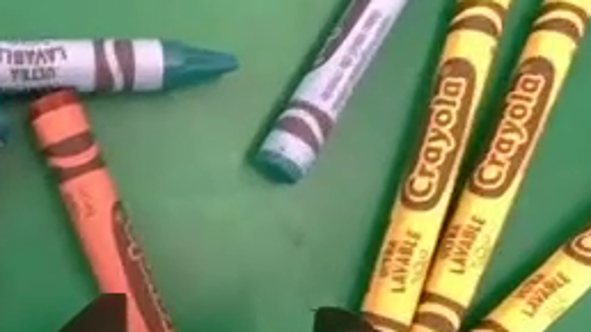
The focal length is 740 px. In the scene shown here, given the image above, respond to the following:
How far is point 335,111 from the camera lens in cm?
13.3

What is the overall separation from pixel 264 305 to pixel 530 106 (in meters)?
0.061

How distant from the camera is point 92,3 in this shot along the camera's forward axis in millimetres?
125

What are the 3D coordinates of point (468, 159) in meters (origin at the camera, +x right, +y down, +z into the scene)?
(0.031, -0.001, 0.151)

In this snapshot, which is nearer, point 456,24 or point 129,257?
point 129,257

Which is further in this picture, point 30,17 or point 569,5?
point 569,5

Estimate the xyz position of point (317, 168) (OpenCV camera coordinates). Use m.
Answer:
(0.003, 0.001, 0.139)

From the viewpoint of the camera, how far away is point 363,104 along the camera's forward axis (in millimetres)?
144

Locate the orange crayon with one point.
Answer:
(140, 307)

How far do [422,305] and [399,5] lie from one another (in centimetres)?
5.3

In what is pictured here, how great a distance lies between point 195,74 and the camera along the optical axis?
12.5 cm

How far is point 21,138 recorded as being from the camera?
0.386 ft

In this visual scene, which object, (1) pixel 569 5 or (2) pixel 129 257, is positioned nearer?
(2) pixel 129 257

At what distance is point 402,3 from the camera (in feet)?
0.465

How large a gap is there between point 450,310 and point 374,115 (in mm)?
37

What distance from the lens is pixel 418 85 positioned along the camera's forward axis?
14.9 centimetres

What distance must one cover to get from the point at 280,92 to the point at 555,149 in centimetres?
6.0

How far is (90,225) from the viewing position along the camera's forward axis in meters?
0.115
